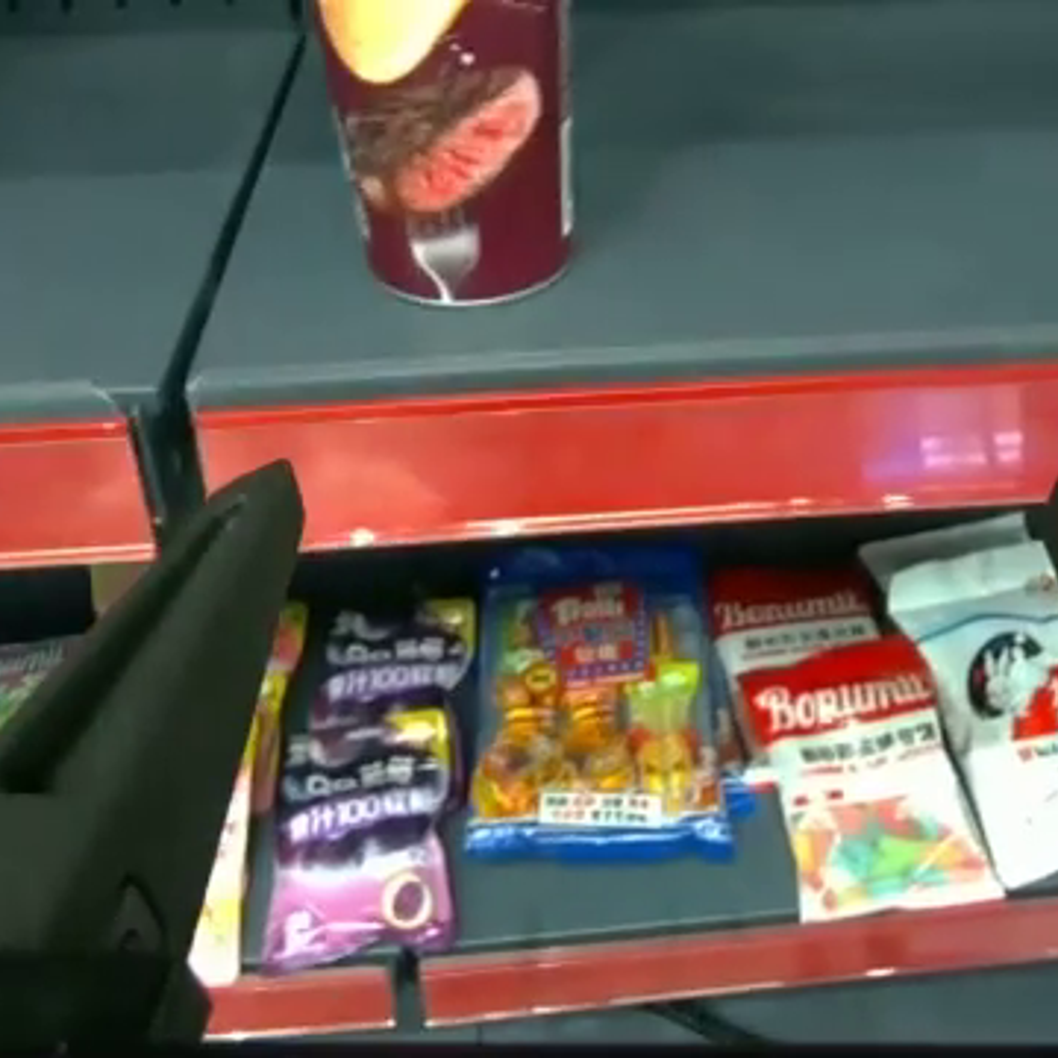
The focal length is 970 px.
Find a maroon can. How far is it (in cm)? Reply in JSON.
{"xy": [448, 69], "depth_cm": 24.0}
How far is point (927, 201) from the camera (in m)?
0.33
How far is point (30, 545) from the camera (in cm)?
26.9
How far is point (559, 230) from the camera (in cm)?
28.5
